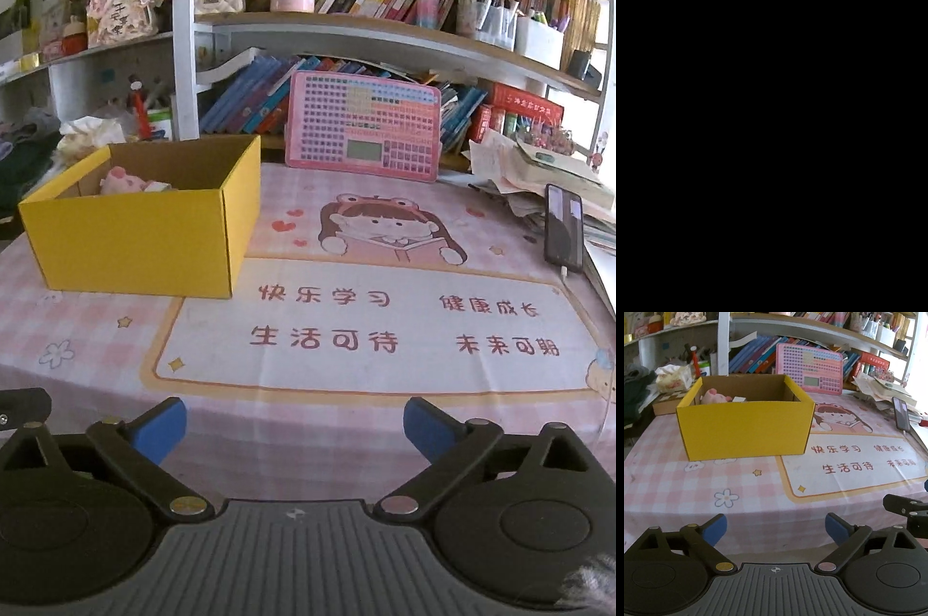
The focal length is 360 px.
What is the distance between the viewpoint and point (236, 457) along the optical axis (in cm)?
28.0

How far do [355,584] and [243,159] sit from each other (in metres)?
0.394

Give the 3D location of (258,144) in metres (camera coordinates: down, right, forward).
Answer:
(-0.225, -0.067, 0.455)

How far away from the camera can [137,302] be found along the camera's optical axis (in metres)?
0.354

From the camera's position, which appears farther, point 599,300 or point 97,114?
point 97,114

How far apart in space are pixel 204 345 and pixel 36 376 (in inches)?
6.86

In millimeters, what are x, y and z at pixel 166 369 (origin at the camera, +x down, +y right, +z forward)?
(53, -121, 290)

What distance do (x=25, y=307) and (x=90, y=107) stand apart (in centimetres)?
84.7

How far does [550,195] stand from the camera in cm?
50.0

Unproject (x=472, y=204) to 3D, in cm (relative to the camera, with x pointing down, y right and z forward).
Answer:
(-20.5, 32.7, 63.9)

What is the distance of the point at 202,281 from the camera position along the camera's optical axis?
0.350 m

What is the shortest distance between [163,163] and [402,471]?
499 millimetres

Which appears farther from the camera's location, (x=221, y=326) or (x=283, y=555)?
(x=221, y=326)

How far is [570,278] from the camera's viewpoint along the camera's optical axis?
458 millimetres

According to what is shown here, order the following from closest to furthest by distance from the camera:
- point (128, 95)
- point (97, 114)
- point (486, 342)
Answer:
point (486, 342), point (97, 114), point (128, 95)

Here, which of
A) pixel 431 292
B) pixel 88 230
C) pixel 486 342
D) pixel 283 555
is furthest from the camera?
pixel 431 292

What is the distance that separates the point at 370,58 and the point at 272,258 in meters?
0.711

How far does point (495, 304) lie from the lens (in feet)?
1.285

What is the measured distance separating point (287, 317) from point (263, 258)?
108 millimetres

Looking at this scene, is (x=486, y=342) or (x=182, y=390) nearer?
(x=182, y=390)

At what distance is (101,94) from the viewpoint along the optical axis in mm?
855

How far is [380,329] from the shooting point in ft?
1.139

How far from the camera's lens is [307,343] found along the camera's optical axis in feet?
1.072
